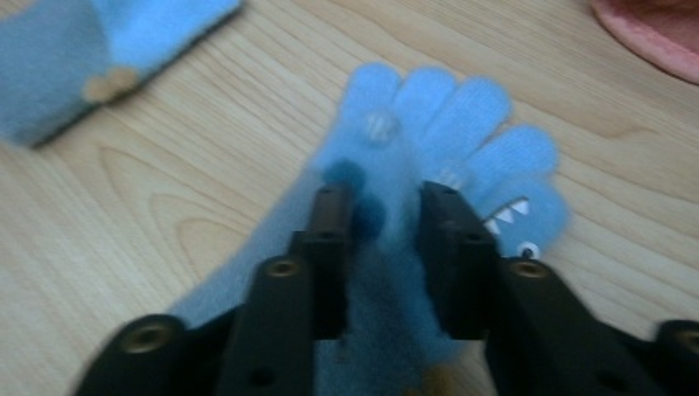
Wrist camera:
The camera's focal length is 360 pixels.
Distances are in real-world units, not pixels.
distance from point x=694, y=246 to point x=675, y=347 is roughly 3 in
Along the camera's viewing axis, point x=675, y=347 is 2 in out.
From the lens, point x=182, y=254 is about 5 in away.
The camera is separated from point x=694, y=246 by 4 in.
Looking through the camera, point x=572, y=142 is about 5 in away.
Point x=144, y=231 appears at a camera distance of 5 in.
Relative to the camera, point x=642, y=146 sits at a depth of 5 in.
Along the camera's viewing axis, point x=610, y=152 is 5 in out.
